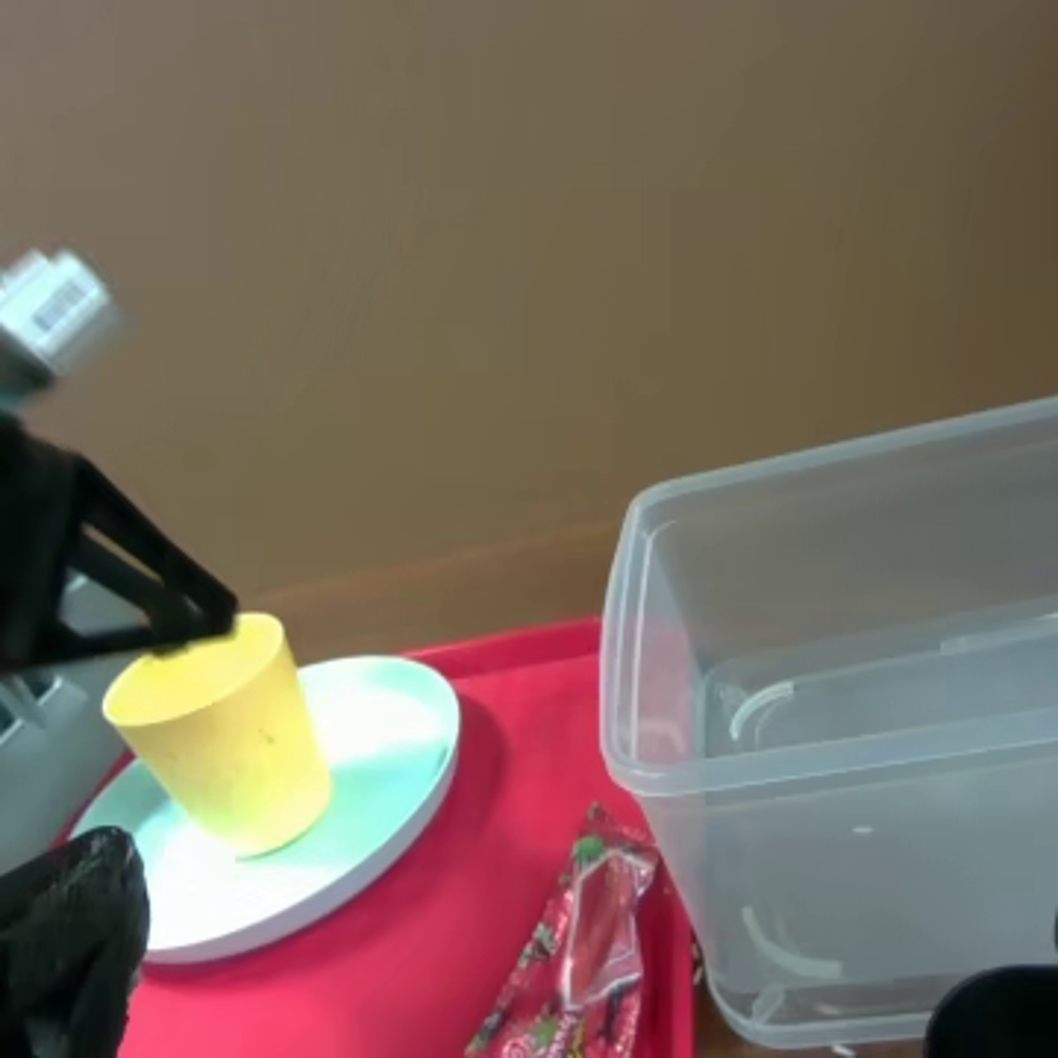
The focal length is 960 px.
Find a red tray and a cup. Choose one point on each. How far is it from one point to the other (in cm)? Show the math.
Red tray: at (380, 985), depth ≈ 33.0 cm
Cup: at (204, 706), depth ≈ 36.3 cm
Gap across the image ≈ 11.8 cm
Depth gap = 36.3 - 33.0 = 3.3 cm
Straight-line distance = √(gap across the image² + depth gap²) = √(11.8² + 3.3²) = 12.3 cm
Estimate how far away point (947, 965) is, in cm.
27.3
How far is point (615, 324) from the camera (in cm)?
58.4
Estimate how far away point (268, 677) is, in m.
0.38
